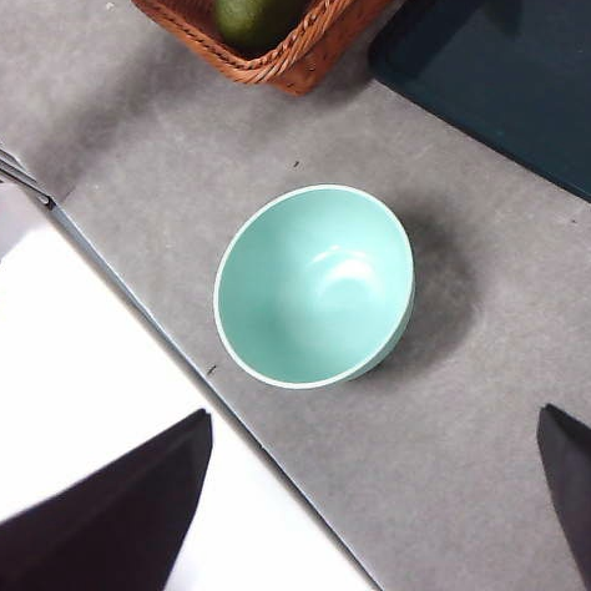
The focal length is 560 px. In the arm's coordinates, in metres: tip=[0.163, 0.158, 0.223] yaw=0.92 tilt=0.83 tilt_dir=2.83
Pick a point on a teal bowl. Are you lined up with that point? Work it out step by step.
Teal bowl: at (314, 286)
Spot straight below the gripper: (504, 488)
Gap right in the picture ≈ -0.110 m
Gap up in the picture ≈ 0.125 m
Picture right, in the arm's axes = (cos(yaw), sin(yaw)) = (cos(0.92), sin(0.92)) = (0.606, 0.796)
Picture up, in the arm's axes = (-sin(yaw), cos(yaw)) = (-0.796, 0.606)
Move = gap right × picture right + gap up × picture up = -0.110 × (0.606, 0.796) + 0.125 × (-0.796, 0.606) = (-0.166, -0.012) m
Goal = tip + move = (0.163, 0.158) + (-0.166, -0.012) = (-0.003, 0.146) m
Distance to move = √((-0.166)² + (-0.012)²) = 0.166 m
Lined up (within 0.02 m)? 0.166 ≥ 0.02, so no
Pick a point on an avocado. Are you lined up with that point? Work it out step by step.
Avocado: at (254, 11)
Spot straight below the gripper: (504, 488)
Gap right in the picture ≈ -0.145 m
Gap up in the picture ≈ 0.326 m
Picture right, in the arm's axes = (cos(yaw), sin(yaw)) = (cos(0.92), sin(0.92)) = (0.606, 0.796)
Picture up, in the arm's axes = (-sin(yaw), cos(yaw)) = (-0.796, 0.606)
Move = gap right × picture right + gap up × picture up = -0.145 × (0.606, 0.796) + 0.326 × (-0.796, 0.606) = (-0.347, 0.082) m
Goal = tip + move = (0.163, 0.158) + (-0.347, 0.082) = (-0.184, 0.240) m
Distance to move = √((-0.347)² + 0.082²) = 0.357 m
Lined up (within 0.02 m)? 0.357 ≥ 0.02, so no
